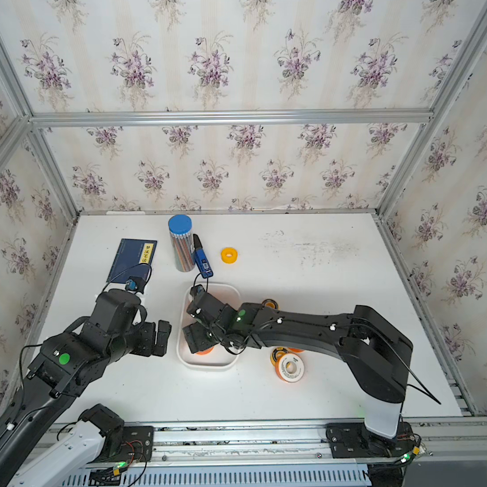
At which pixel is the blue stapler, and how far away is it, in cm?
(205, 269), 102.8 cm
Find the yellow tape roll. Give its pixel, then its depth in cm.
(229, 255), 109.8 cm
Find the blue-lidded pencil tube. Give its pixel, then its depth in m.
(181, 226), 0.935 m
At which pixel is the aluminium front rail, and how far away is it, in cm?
(265, 445), 76.2 cm
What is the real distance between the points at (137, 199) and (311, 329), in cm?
89.4
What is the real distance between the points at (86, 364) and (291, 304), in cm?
65.9
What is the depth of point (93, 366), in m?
0.47
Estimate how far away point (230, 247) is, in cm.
113.2
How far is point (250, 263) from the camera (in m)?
1.08
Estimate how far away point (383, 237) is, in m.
1.19
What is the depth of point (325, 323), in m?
0.52
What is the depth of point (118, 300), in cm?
51.2
